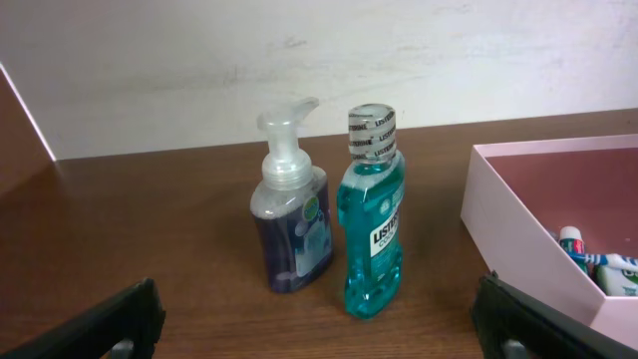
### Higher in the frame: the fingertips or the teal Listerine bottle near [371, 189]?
The teal Listerine bottle near [371, 189].

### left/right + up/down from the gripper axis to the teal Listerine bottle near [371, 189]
Right by 0.034 metres / down by 0.026 metres.

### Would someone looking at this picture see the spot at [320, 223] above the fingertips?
Yes.

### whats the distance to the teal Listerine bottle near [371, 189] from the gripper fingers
Approx. 0.124 metres.

